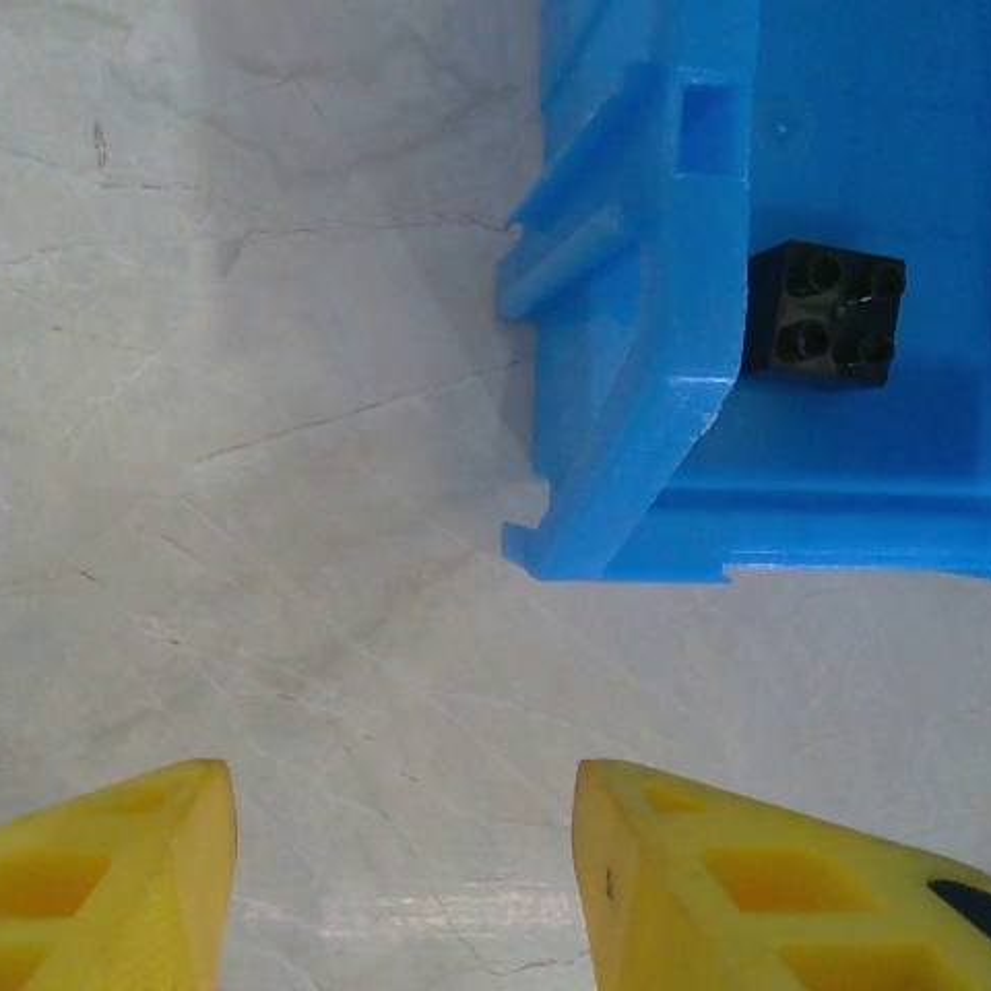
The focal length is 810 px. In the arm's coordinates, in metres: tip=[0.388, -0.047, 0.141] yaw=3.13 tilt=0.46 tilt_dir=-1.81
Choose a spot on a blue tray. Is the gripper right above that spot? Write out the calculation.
Blue tray: at (723, 133)
Going straight down, the gripper lands at: (349, 629)
Gap right in the image ≈ 0.041 m
Gap up in the image ≈ 0.080 m
Image right, in the arm's axes = (cos(yaw), sin(yaw)) = (cos(3.13), sin(3.13)) = (-1.000, 0.012)
Image up, in the arm's axes = (-sin(yaw), cos(yaw)) = (-0.012, -1.000)
Move = gap right × image right + gap up × image up = 0.041 × (-1.000, 0.012) + 0.080 × (-0.012, -1.000) = (-0.042, -0.080) m
Goal = tip + move = (0.388, -0.047) + (-0.042, -0.080) = (0.346, -0.127) m
Length of the move = √((-0.042)² + (-0.080)²) = 0.090 m
Lined up (within 0.02 m)? 0.090 ≥ 0.02, so no
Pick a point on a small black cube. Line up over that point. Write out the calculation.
Small black cube: at (824, 304)
Going straight down, the gripper lands at: (349, 629)
Gap right in the image ≈ 0.115 m
Gap up in the image ≈ 0.080 m
Image right, in the arm's axes = (cos(yaw), sin(yaw)) = (cos(3.13), sin(3.13)) = (-1.000, 0.012)
Image up, in the arm's axes = (-sin(yaw), cos(yaw)) = (-0.012, -1.000)
Move = gap right × image right + gap up × image up = 0.115 × (-1.000, 0.012) + 0.080 × (-0.012, -1.000) = (-0.116, -0.079) m
Goal = tip + move = (0.388, -0.047) + (-0.116, -0.079) = (0.272, -0.126) m
Length of the move = √((-0.116)² + (-0.079)²) = 0.140 m
Lined up to begin with (within 0.02 m)? 0.140 ≥ 0.02, so no
